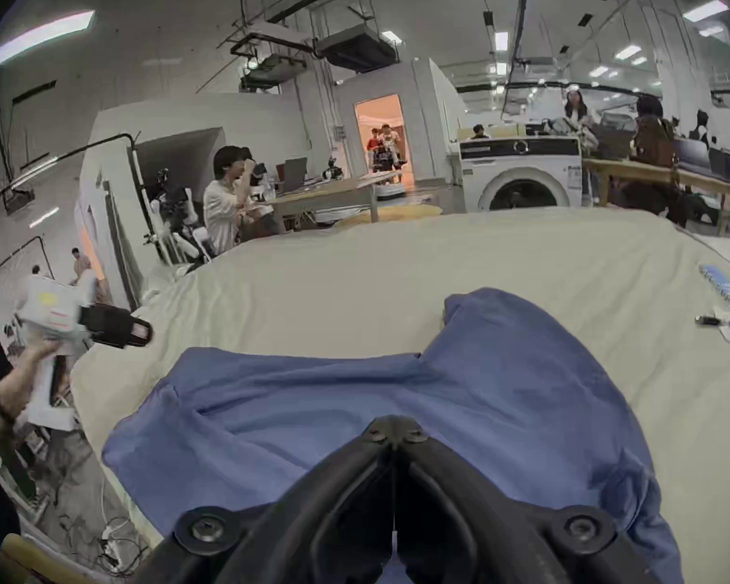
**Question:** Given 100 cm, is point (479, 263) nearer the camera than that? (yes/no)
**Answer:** yes

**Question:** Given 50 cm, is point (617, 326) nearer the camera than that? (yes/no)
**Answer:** yes

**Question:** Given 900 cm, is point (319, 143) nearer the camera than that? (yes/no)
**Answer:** yes

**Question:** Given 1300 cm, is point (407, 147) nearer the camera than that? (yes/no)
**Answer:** yes

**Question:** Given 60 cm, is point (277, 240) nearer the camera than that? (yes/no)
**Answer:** no

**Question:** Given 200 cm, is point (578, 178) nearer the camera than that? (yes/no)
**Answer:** yes

